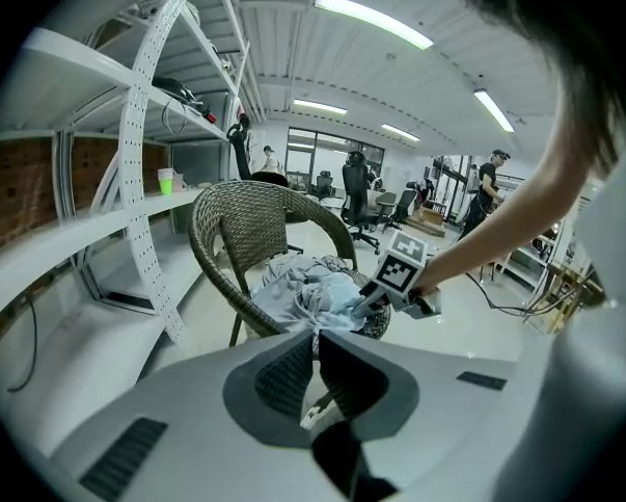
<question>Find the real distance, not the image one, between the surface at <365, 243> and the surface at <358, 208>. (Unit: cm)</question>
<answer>That's roughly 70.4 cm.</answer>
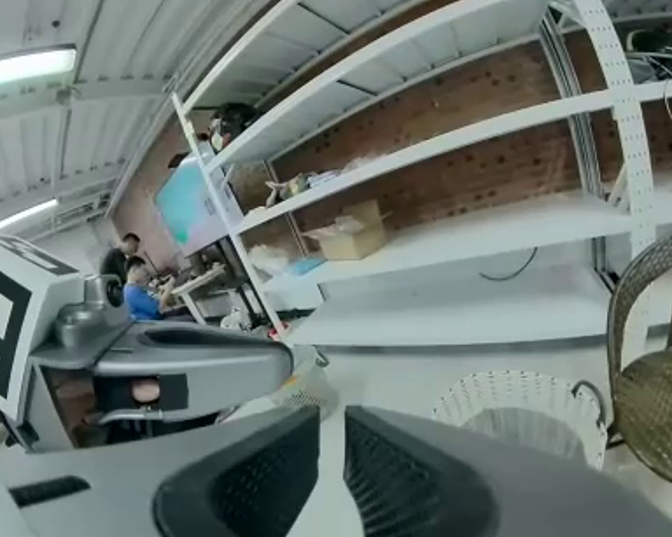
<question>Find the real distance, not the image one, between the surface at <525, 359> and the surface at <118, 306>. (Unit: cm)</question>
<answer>That's roughly 141.3 cm.</answer>
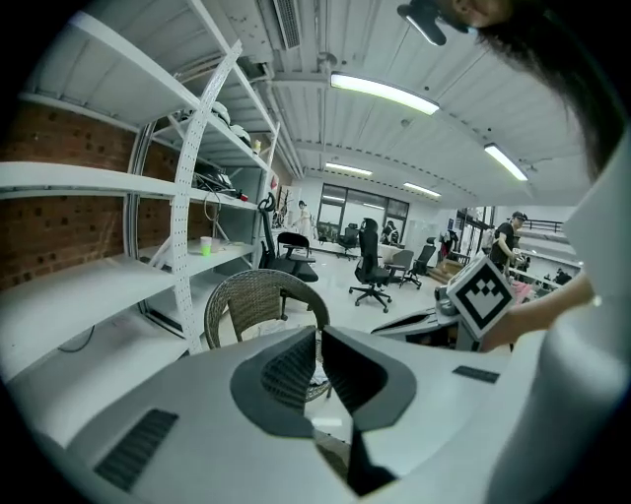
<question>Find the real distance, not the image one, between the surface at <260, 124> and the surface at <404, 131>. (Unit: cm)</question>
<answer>That's roughly 237.9 cm.</answer>
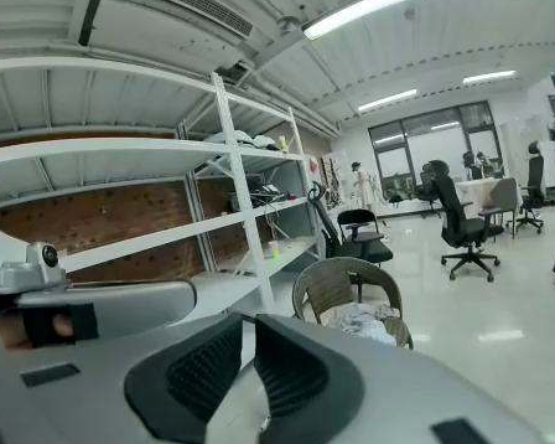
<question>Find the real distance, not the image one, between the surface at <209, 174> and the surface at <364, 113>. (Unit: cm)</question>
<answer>That's roughly 485.9 cm.</answer>
